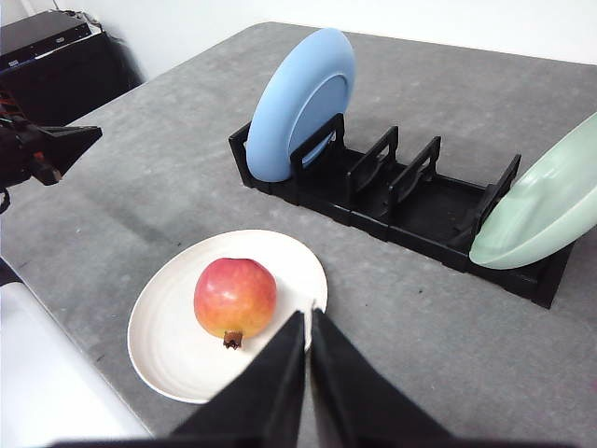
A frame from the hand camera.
<question>Camera distance of the white plate located at <163, 327>? Don't use digits.</question>
<answer>forty-three centimetres</answer>
<question>what is distance of the spot at <463, 115> to the camera
Don't use digits.</question>
<answer>sixty-three centimetres</answer>
<question>How far away does the spot at <558, 166> sit from the point where this was shot? Don't use digits.</question>
<answer>forty-four centimetres</answer>
<question>Let me check the distance from the spot at <29, 338> to the spot at <558, 166>. Don't use digits.</question>
<answer>fifty-nine centimetres</answer>
<question>Of the spot at <174, 161> and the spot at <29, 338>, which is a longer way from the camera?</question>
<answer>the spot at <174, 161></answer>
